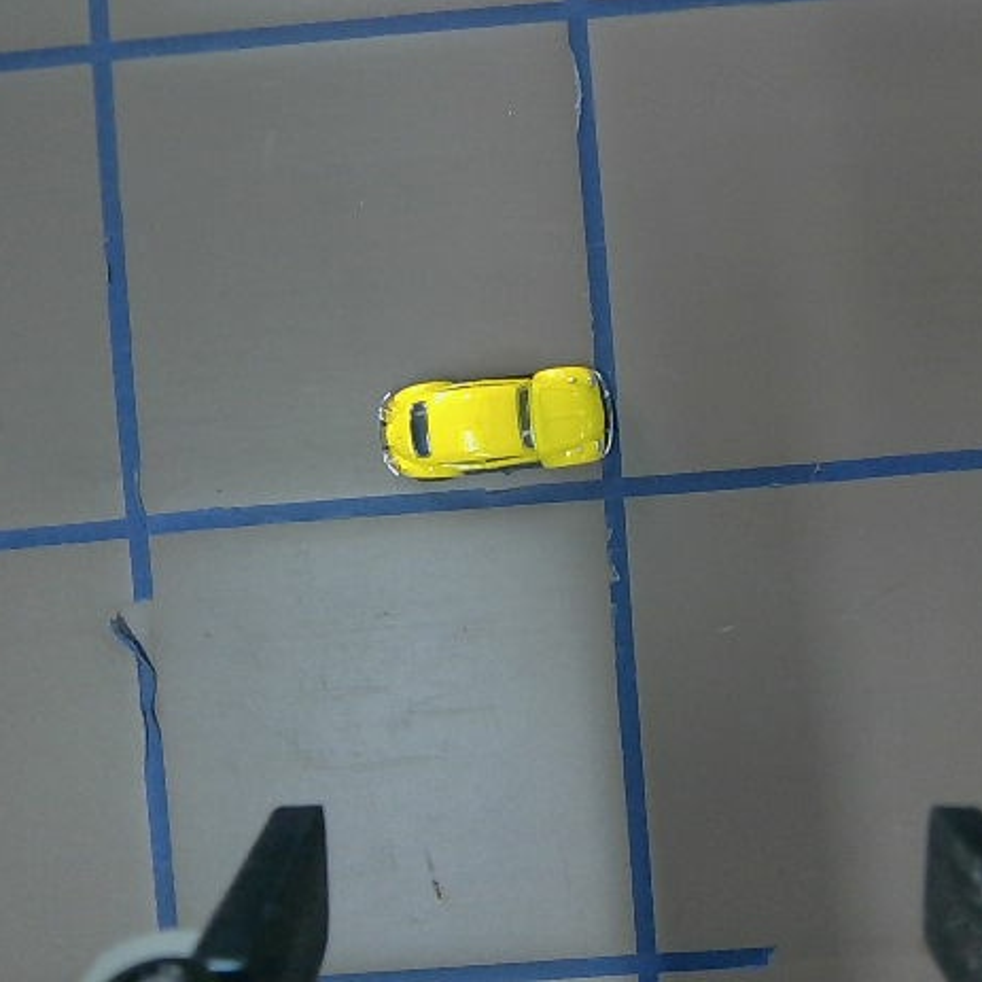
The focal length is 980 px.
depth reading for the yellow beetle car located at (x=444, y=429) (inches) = 18
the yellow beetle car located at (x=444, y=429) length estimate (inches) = 4
